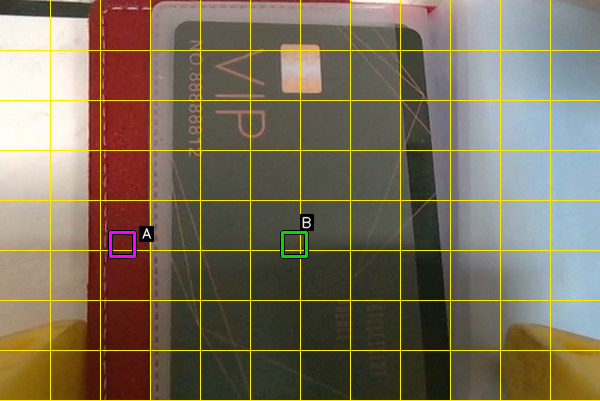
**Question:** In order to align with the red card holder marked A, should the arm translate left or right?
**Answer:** left

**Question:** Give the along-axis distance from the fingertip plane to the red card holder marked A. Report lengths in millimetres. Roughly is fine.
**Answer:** about 8 millimetres

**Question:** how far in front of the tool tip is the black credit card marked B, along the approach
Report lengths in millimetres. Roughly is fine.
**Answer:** about 10 millimetres

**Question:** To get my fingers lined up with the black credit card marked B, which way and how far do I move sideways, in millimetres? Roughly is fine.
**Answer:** 1 millimetre left

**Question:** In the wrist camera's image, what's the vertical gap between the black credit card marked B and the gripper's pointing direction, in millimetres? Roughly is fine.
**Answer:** 17 millimetres up

